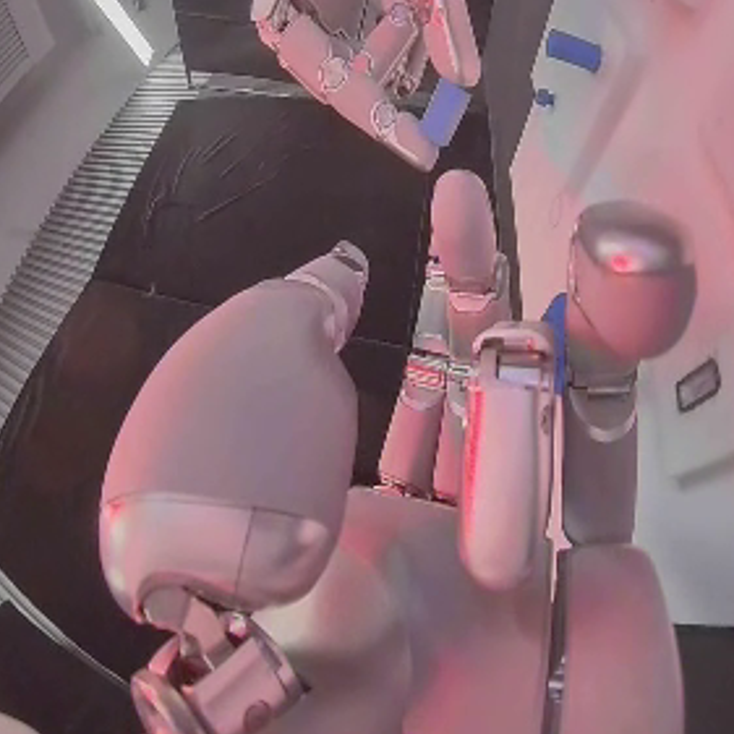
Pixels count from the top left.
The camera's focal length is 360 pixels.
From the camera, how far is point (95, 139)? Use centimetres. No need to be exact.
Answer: It's about 125 centimetres away.
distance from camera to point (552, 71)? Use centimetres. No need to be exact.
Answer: About 25 centimetres from the camera.
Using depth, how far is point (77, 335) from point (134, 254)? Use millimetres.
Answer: Straight line: 287 millimetres.
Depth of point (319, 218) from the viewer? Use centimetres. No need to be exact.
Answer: Around 97 centimetres.
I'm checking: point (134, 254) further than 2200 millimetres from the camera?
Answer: No
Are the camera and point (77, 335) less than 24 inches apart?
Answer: No
